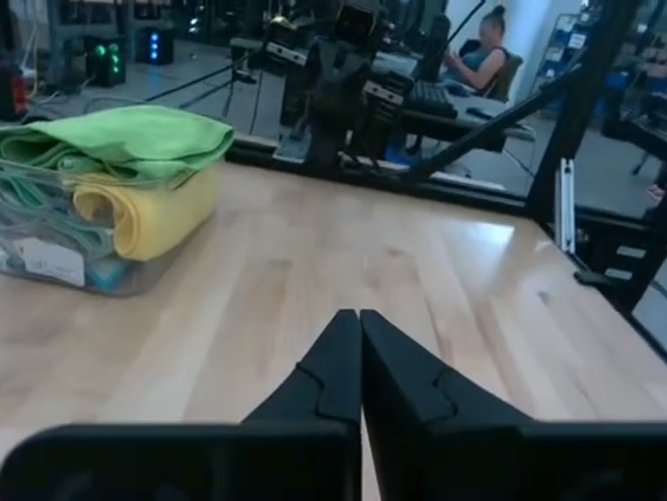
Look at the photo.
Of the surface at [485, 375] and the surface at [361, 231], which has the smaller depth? Looks like the surface at [485, 375].
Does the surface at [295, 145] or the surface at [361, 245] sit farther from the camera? The surface at [295, 145], by depth.
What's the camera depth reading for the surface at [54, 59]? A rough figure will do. 349 centimetres from the camera.
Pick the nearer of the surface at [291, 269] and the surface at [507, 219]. Going with the surface at [291, 269].
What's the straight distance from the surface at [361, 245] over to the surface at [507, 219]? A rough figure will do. Around 31 centimetres, point to point.
